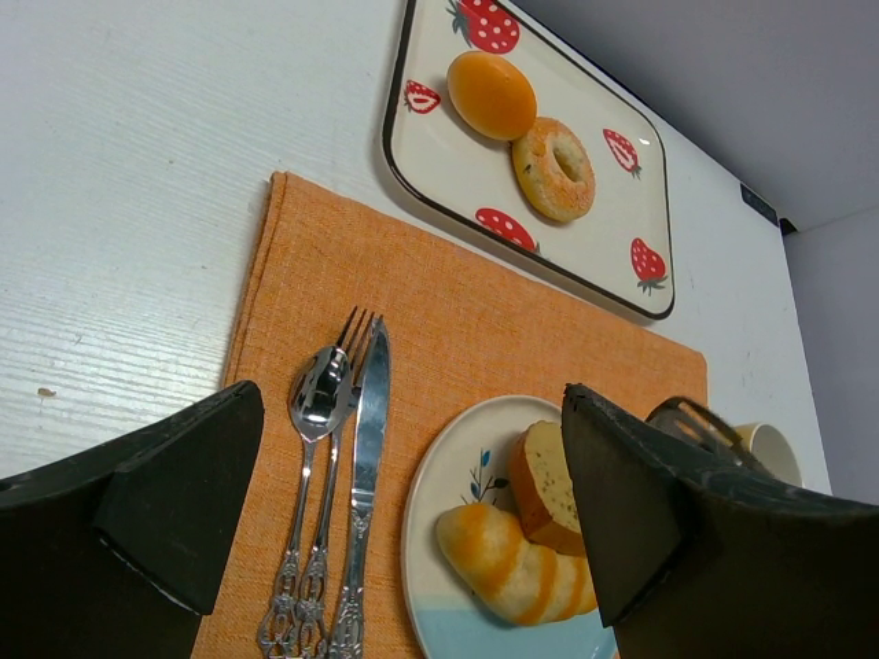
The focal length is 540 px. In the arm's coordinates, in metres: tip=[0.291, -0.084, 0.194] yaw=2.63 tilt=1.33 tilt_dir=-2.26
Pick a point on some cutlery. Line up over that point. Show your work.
Cutlery: at (374, 380)
Where the gripper would land: (225, 467)
Offset right in the image ≈ 0.083 m
Offset up in the image ≈ 0.060 m
Image right, in the arm's axes = (cos(yaw), sin(yaw)) = (cos(2.63), sin(2.63)) = (-0.872, 0.490)
Image up, in the arm's axes = (-sin(yaw), cos(yaw)) = (-0.490, -0.872)
Move = offset right × image right + offset up × image up = 0.083 × (-0.872, 0.490) + 0.060 × (-0.490, -0.872) = (-0.102, -0.012) m
New position = tip + move = (0.291, -0.084) + (-0.102, -0.012) = (0.189, -0.096) m
Length of the move = √((-0.102)² + (-0.012)²) = 0.103 m
Lined up already (within 0.02 m)? 0.103 ≥ 0.02, so no
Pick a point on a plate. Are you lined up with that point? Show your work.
Plate: at (462, 470)
Where the gripper would land: (225, 467)
Offset right in the image ≈ 0.150 m
Offset up in the image ≈ 0.011 m
Image right, in the arm's axes = (cos(yaw), sin(yaw)) = (cos(2.63), sin(2.63)) = (-0.872, 0.490)
Image up, in the arm's axes = (-sin(yaw), cos(yaw)) = (-0.490, -0.872)
Move = offset right × image right + offset up × image up = 0.150 × (-0.872, 0.490) + 0.011 × (-0.490, -0.872) = (-0.136, 0.064) m
New position = tip + move = (0.291, -0.084) + (-0.136, 0.064) = (0.155, -0.020) m
Length of the move = √((-0.136)² + 0.064²) = 0.150 m
Lined up (within 0.02 m)? 0.150 ≥ 0.02, so no
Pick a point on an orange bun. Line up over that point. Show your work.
Orange bun: at (492, 95)
Where the gripper would land: (225, 467)
Offset right in the image ≈ 0.154 m
Offset up in the image ≈ 0.304 m
Image right, in the arm's axes = (cos(yaw), sin(yaw)) = (cos(2.63), sin(2.63)) = (-0.872, 0.490)
Image up, in the arm's axes = (-sin(yaw), cos(yaw)) = (-0.490, -0.872)
Move = offset right × image right + offset up × image up = 0.154 × (-0.872, 0.490) + 0.304 × (-0.490, -0.872) = (-0.283, -0.190) m
New position = tip + move = (0.291, -0.084) + (-0.283, -0.190) = (0.008, -0.274) m
Length of the move = √((-0.283)² + (-0.190)²) = 0.341 m
Lined up already (within 0.02 m)? 0.341 ≥ 0.02, so no
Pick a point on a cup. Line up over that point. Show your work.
Cup: at (764, 440)
Where the gripper would land: (225, 467)
Offset right in the image ≈ 0.384 m
Offset up in the image ≈ 0.043 m
Image right, in the arm's axes = (cos(yaw), sin(yaw)) = (cos(2.63), sin(2.63)) = (-0.872, 0.490)
Image up, in the arm's axes = (-sin(yaw), cos(yaw)) = (-0.490, -0.872)
Move = offset right × image right + offset up × image up = 0.384 × (-0.872, 0.490) + 0.043 × (-0.490, -0.872) = (-0.356, 0.151) m
New position = tip + move = (0.291, -0.084) + (-0.356, 0.151) = (-0.065, 0.067) m
Length of the move = √((-0.356)² + 0.151²) = 0.387 m
Lined up already (within 0.02 m)? 0.387 ≥ 0.02, so no
